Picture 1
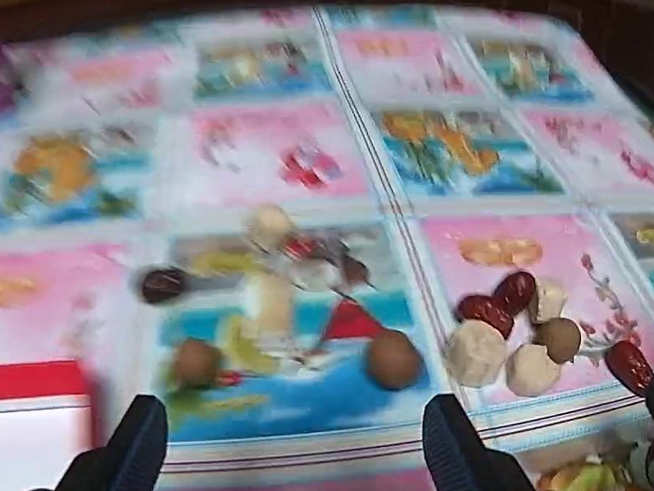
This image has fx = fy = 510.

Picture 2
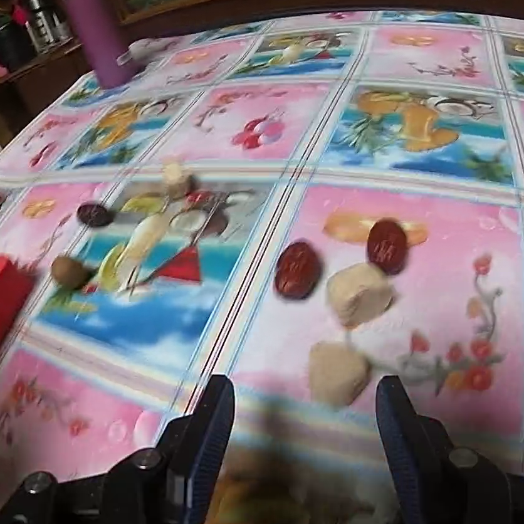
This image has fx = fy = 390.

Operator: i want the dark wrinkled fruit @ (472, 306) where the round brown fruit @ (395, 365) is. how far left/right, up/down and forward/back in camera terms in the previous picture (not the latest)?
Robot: 4.3cm to the left, 2.3cm down, 2.5cm back
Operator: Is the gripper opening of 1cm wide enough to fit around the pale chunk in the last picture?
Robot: no
